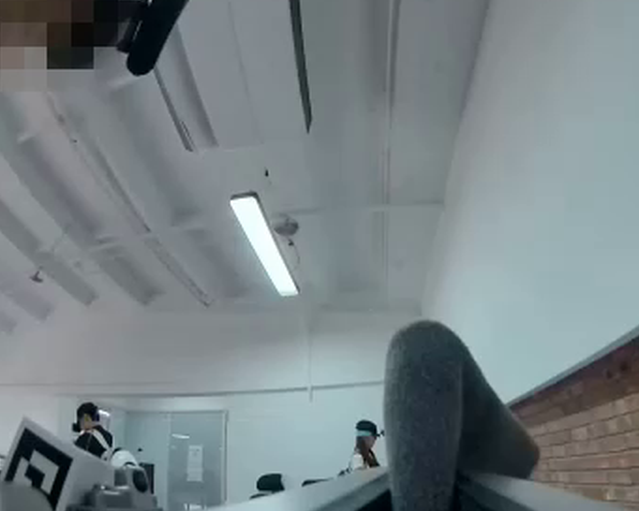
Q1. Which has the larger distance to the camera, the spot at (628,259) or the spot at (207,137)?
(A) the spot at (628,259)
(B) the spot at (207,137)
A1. (B)

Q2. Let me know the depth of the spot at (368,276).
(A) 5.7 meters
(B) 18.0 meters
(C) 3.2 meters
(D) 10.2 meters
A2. (C)

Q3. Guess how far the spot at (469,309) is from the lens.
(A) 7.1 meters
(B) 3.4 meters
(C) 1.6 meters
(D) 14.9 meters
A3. (C)

